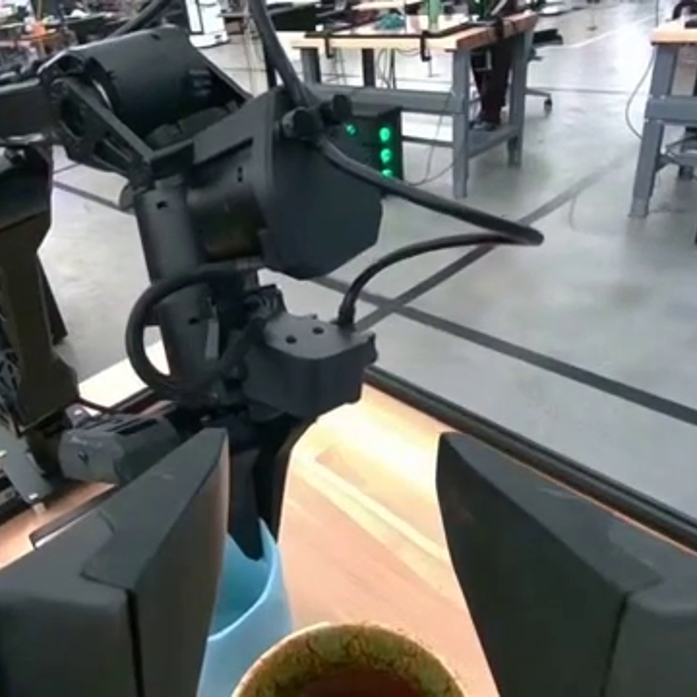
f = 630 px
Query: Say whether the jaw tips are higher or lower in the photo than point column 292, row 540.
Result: higher
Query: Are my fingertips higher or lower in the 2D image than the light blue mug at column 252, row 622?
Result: higher
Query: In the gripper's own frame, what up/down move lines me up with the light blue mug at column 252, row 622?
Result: 173 millimeters down
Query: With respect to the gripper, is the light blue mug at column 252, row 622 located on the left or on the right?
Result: left
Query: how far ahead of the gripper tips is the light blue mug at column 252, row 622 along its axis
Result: 140 millimeters
